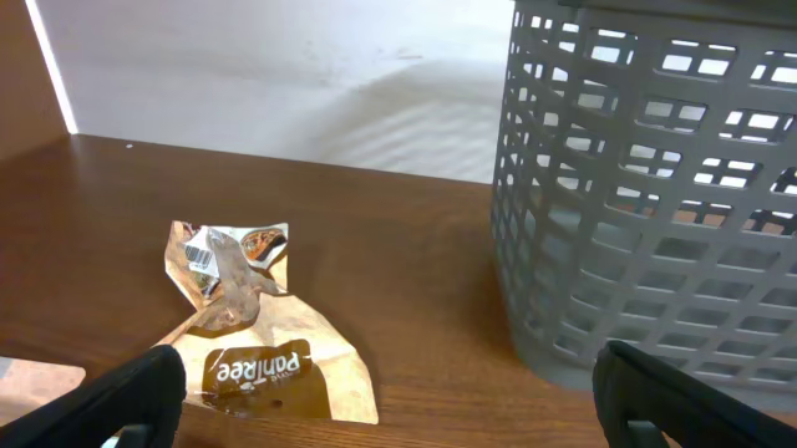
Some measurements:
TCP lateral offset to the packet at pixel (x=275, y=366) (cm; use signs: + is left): +7.6
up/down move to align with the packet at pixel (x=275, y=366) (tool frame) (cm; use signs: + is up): -11.7
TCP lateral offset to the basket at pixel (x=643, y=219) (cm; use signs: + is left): -12.6
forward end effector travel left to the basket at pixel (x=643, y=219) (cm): 11.6
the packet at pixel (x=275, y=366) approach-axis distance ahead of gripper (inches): 4.5
